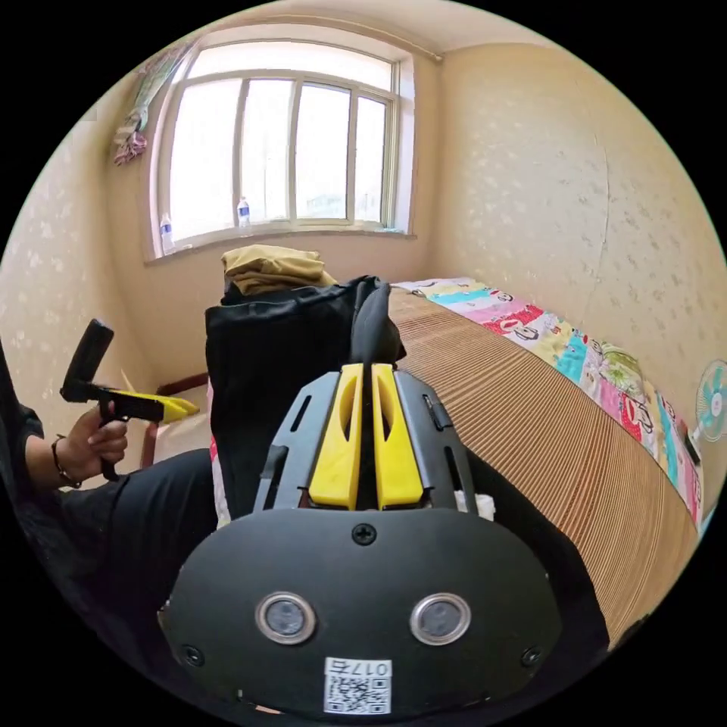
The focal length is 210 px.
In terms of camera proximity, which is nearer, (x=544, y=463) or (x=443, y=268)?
(x=544, y=463)

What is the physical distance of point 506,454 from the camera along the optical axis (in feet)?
1.202

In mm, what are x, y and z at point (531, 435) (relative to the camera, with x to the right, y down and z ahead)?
(400, 156, 401)

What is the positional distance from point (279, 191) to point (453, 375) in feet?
5.719

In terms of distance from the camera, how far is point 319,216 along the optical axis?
1463 mm

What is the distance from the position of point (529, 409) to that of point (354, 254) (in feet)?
5.312

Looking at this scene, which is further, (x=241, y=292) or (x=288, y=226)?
(x=288, y=226)

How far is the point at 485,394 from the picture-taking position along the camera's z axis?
1.672ft

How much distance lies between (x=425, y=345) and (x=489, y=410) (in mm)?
313

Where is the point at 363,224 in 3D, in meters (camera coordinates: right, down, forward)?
(-0.001, -1.297, 1.637)

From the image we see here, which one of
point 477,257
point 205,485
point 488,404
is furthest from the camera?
point 477,257

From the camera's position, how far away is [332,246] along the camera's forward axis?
4.853ft

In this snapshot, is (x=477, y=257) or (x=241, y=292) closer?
(x=241, y=292)

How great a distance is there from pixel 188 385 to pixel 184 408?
270 mm

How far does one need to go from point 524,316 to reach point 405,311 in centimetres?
80.3

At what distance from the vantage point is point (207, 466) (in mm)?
382

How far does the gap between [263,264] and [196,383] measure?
164.5cm

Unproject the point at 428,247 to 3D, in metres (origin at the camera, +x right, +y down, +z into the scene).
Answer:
(0.630, -1.202, 1.823)

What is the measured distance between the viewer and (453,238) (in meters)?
1.612

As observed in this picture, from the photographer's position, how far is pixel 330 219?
4.879 feet

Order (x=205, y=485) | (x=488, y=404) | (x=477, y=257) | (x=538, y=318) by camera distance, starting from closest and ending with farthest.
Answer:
(x=205, y=485) → (x=488, y=404) → (x=538, y=318) → (x=477, y=257)

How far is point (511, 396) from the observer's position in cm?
51.0

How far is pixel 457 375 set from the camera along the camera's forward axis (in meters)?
0.572
